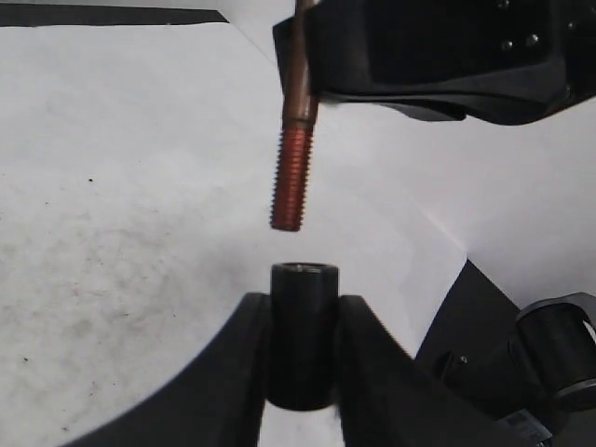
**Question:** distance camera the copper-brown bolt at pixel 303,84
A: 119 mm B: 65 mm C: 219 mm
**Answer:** A

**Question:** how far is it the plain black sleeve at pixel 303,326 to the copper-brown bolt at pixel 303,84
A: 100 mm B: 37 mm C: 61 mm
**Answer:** C

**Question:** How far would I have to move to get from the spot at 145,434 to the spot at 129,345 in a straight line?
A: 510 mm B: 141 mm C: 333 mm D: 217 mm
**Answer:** C

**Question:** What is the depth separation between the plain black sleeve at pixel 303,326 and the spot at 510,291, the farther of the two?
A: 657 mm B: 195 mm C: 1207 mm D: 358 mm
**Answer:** A

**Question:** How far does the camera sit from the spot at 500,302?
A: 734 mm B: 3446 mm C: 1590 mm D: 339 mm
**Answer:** A

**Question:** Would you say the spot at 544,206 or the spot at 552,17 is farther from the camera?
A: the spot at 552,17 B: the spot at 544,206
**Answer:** B

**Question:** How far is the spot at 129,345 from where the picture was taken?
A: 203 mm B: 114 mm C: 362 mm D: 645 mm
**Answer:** C

